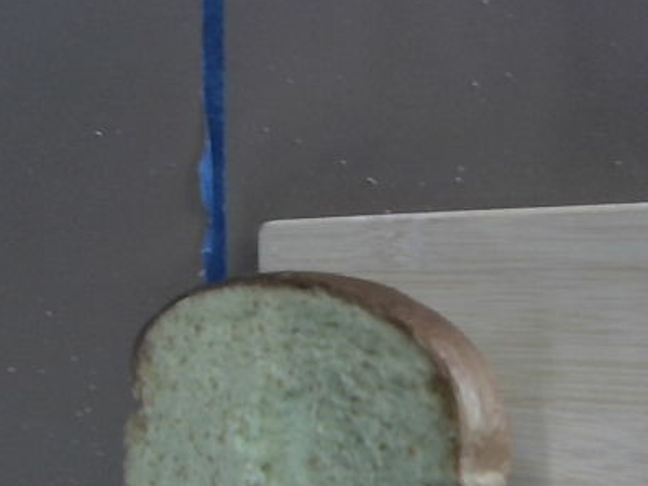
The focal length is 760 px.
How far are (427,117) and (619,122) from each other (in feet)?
0.20

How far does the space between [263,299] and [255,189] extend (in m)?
0.12

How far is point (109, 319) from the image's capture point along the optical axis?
0.31 meters

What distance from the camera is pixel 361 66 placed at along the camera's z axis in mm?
256

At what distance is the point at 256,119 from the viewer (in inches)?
10.91

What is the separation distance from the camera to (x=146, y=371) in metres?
0.18

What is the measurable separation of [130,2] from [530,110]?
0.556 ft

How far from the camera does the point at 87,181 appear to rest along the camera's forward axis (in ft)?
1.04

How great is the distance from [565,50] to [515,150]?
0.03m

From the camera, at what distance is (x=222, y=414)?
171 mm

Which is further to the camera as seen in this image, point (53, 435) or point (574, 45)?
point (53, 435)

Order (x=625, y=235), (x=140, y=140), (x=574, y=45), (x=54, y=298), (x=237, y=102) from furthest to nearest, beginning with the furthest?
(x=54, y=298) → (x=140, y=140) → (x=237, y=102) → (x=574, y=45) → (x=625, y=235)

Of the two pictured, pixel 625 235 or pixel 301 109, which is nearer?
pixel 625 235

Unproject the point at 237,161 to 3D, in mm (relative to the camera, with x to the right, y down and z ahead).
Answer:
(-32, -30, 281)

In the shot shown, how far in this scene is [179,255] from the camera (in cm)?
29.5

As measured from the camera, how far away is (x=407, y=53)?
9.74 inches

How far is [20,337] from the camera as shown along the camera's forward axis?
337mm

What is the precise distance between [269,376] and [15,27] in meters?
0.24

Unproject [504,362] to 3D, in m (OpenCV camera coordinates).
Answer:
(0.052, 0.034, 0.217)

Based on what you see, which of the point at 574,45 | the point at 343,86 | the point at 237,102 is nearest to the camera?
the point at 574,45

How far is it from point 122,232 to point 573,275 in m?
0.18

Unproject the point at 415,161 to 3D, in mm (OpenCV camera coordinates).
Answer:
(30, -27, 246)

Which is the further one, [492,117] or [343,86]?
[343,86]
